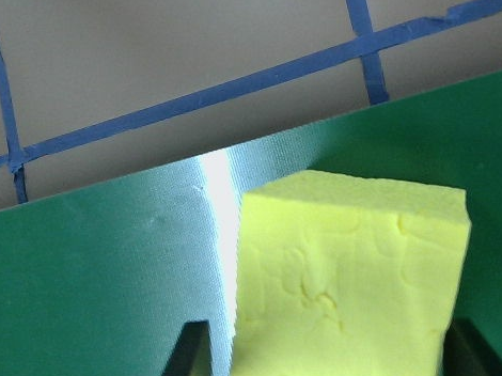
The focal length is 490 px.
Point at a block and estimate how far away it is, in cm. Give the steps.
Position in the image: (345, 293)
Opposite edges: (237, 285), (452, 310)
Apparent span = √((452 - 237)² + (310 - 285)²) = 216 px
Actual span ≈ 6.0 cm
Distance = focal length · actual span / apparent span = 490 · 6.0 / 216 = 13.6 cm
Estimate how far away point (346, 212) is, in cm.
13.6
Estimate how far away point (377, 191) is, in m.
0.161
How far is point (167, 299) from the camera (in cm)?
21.5
